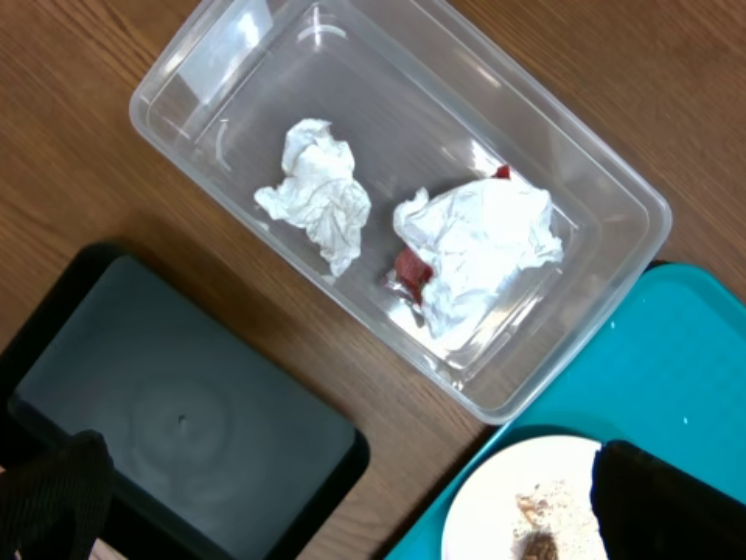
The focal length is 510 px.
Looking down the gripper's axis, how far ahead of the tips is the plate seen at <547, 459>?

0.239 m

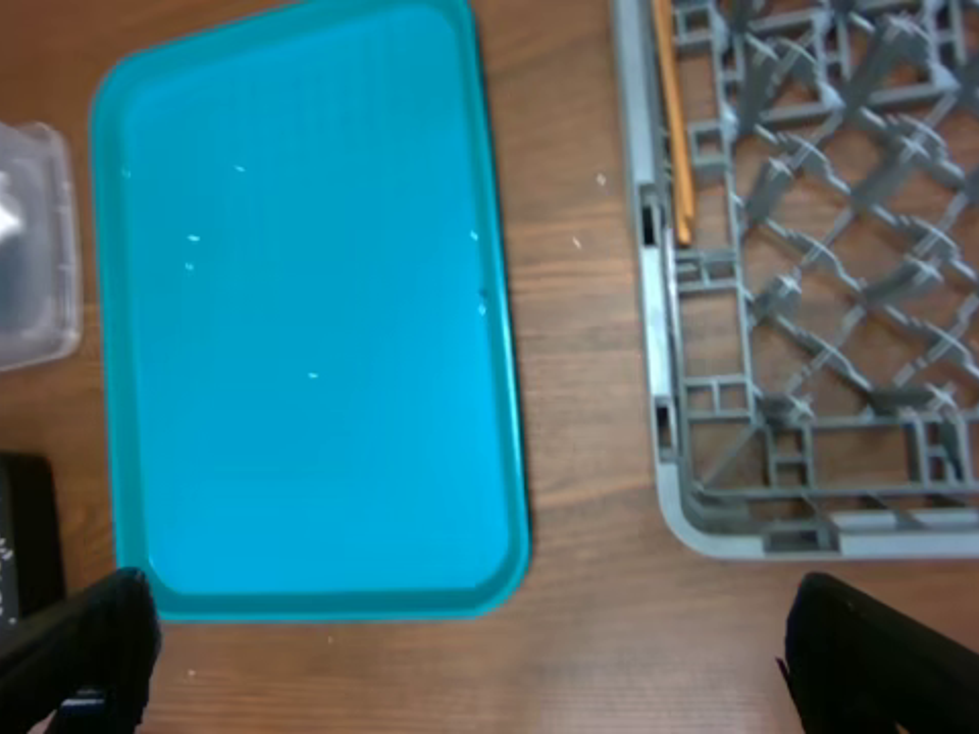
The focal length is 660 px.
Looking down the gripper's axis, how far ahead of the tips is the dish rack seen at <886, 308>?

0.255 m

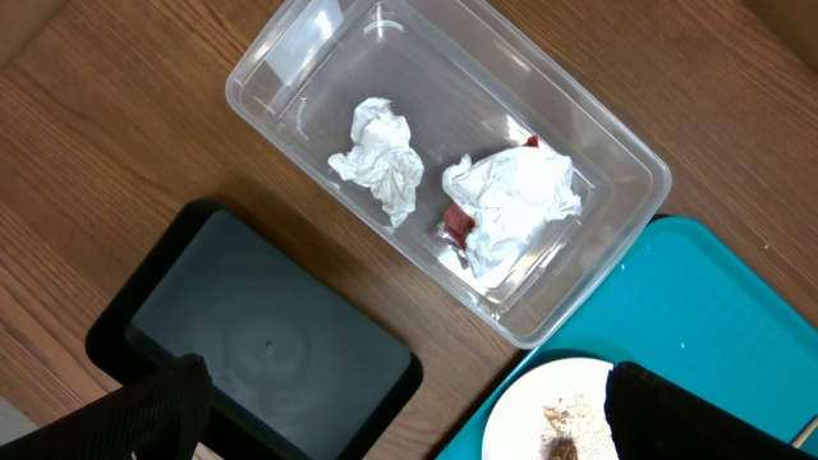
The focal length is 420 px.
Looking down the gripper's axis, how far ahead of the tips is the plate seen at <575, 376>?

0.240 m

